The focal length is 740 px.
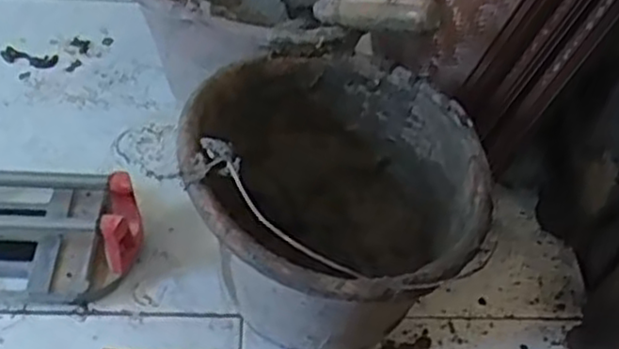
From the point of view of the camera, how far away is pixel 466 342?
74.2cm

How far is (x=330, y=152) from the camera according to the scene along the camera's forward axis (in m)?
0.763

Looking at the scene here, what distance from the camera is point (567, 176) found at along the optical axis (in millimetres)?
906

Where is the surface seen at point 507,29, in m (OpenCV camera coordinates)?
(0.194, -0.142, 0.720)

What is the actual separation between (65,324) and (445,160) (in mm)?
399

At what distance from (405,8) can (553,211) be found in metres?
0.409

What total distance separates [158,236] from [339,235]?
0.196 metres

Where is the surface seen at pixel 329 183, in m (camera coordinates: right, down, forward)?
(0.021, 0.010, 0.770)

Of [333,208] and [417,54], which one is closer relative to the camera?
[333,208]

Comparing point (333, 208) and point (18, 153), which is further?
point (18, 153)

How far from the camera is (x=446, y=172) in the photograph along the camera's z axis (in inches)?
27.15

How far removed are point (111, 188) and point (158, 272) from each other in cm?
10.0

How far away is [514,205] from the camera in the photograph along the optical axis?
881mm

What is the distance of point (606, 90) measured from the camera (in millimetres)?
791

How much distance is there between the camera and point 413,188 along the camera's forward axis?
0.737 m

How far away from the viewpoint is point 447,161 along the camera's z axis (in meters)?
0.683

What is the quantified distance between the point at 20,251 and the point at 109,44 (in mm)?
345

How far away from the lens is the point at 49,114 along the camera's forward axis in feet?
2.993

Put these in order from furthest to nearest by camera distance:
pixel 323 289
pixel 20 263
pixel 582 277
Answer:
pixel 582 277 → pixel 20 263 → pixel 323 289

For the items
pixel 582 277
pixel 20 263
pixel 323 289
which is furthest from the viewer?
pixel 582 277

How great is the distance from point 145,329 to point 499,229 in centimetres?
40.2

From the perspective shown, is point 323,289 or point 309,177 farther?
point 309,177

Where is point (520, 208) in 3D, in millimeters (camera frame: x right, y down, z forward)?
(255, 41, 882)
